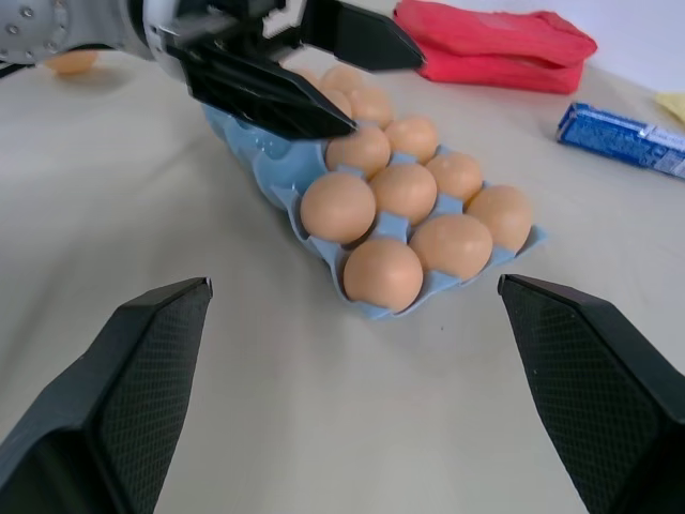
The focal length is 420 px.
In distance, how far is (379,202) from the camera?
0.251 meters

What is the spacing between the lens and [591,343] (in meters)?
0.069

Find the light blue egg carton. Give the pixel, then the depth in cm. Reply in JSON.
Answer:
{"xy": [255, 162], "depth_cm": 26.4}

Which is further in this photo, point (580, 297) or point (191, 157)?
point (191, 157)

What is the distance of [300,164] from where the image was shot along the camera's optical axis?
11.21 inches

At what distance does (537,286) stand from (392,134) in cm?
23.0

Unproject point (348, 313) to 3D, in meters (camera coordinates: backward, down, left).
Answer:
(-0.236, 0.033, -0.006)

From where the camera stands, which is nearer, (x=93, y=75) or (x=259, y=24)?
(x=259, y=24)

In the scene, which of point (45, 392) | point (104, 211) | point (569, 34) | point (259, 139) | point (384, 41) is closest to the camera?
point (45, 392)

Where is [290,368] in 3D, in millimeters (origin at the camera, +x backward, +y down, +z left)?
(-206, 56, 23)

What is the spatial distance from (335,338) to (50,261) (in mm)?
161

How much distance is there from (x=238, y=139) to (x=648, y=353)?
26.7cm

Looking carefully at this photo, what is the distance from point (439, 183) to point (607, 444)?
22.1cm

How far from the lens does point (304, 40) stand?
0.237m

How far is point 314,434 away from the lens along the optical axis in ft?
0.606

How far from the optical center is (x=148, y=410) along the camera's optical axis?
0.222 ft

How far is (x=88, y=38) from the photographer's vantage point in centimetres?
21.8

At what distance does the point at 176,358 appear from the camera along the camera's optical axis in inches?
3.15
